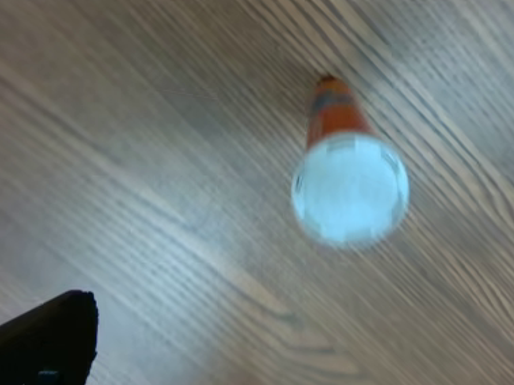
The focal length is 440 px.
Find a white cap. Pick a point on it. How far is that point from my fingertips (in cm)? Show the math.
Where the fingertips would meet: pixel (302, 317), depth: about 9.5 cm
White cap: pixel (351, 188), depth: about 12.4 cm
Forward = object depth - fingertip depth = 12.4 - 9.5 = 2.9 cm
Right of the fingertips: about 1.3 cm
Down from the fingertips: about -2.6 cm
Total distance = sqrt(forward^2 + right^2 + down^2) = sqrt(2.9^2 + 1.3^2 + (-2.6)^2) = 4.1 cm
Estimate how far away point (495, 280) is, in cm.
28.8
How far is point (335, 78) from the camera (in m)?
0.250
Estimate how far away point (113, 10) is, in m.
0.242
